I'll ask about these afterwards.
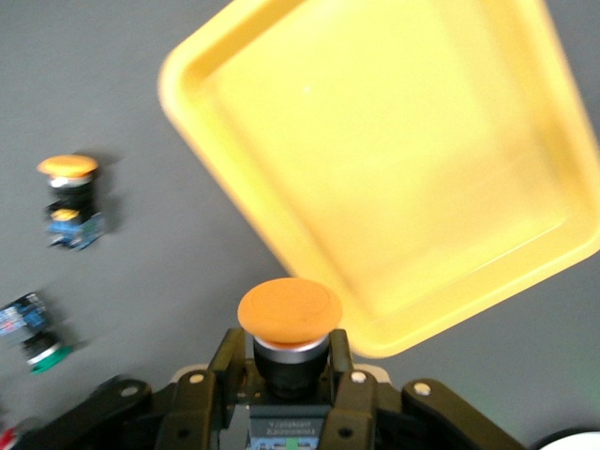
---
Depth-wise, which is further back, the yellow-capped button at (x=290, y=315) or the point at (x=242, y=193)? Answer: the point at (x=242, y=193)
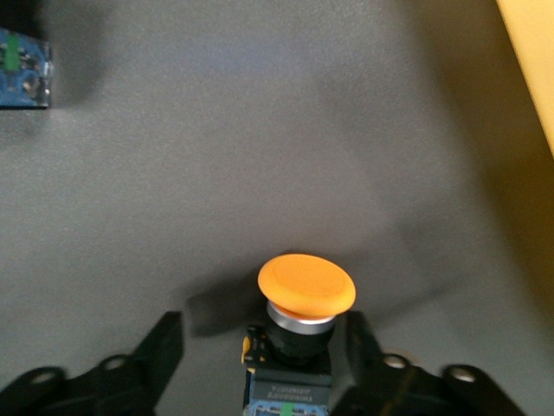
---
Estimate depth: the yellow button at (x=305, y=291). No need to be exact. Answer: 13 centimetres
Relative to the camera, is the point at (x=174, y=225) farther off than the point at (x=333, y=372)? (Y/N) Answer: N
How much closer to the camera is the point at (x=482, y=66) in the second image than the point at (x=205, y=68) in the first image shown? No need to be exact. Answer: 15 centimetres
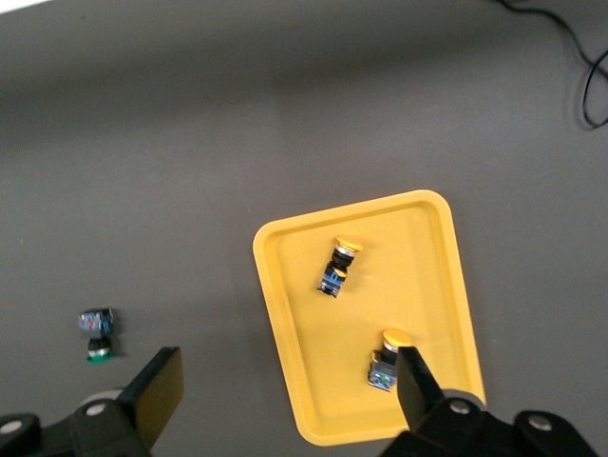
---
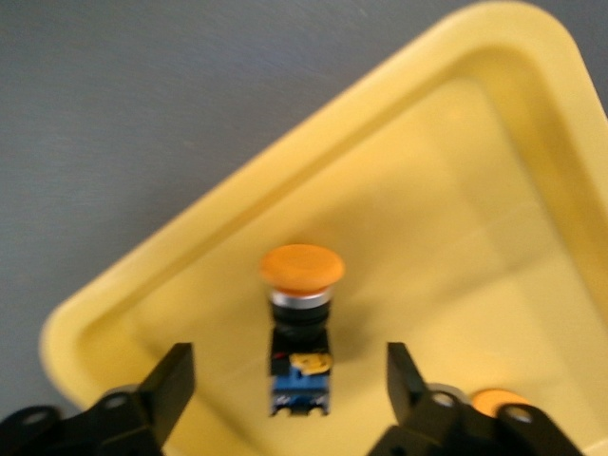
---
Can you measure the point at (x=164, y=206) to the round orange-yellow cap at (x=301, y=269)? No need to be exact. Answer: 8 centimetres
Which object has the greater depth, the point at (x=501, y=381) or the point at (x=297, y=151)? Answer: the point at (x=501, y=381)
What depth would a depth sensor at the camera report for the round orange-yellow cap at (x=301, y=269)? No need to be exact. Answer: 16 centimetres
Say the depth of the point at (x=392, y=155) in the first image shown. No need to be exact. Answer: 32 centimetres
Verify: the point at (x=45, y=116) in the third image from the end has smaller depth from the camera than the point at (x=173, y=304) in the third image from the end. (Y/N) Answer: Y
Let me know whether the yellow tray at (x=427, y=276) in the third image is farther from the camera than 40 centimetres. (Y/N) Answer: Y
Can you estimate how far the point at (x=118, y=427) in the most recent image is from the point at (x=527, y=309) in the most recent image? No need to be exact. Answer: 20 centimetres
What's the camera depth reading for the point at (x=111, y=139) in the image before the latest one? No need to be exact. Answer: 54 centimetres
